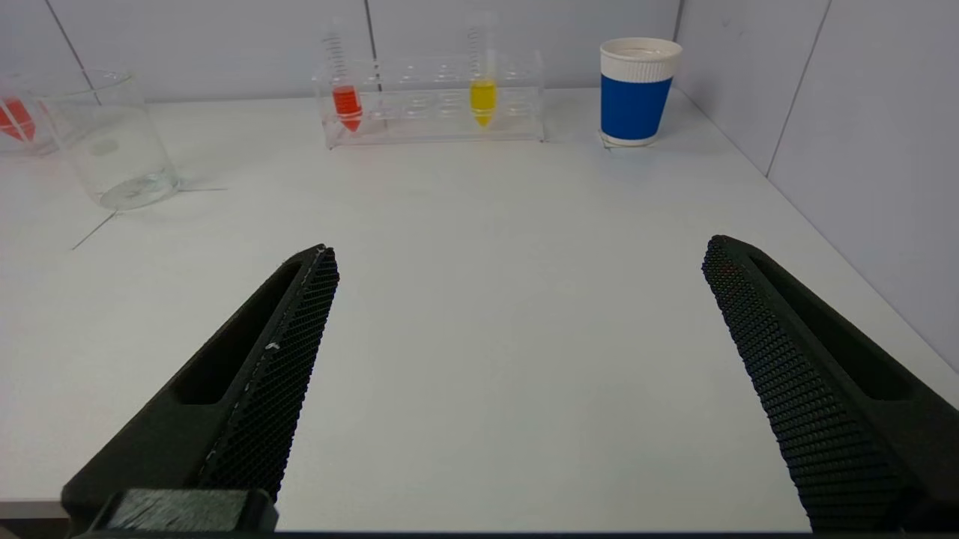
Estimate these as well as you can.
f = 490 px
need width of the blue paper cup
Answer in cm. Round it.
6 cm
From the camera, how far is the blue paper cup in cm? Round it.
44 cm
From end to end, how long is the blue paper cup in cm? Round it.
11 cm
